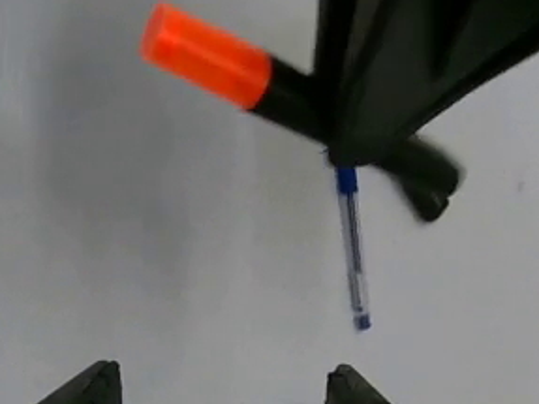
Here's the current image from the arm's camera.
> What's the range from the camera to the orange-capped highlighter? In cm, please. No need to be exact. Digits only.
19
